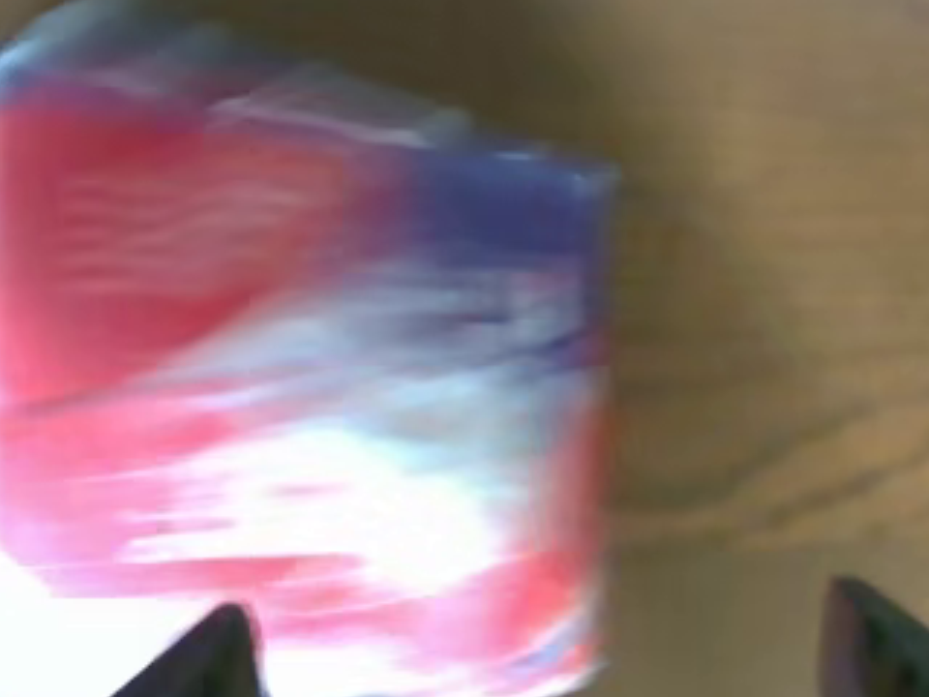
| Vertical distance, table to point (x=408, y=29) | 0.0 centimeters. |
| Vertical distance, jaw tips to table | 14.3 centimeters. |
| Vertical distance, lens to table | 22.5 centimeters. |
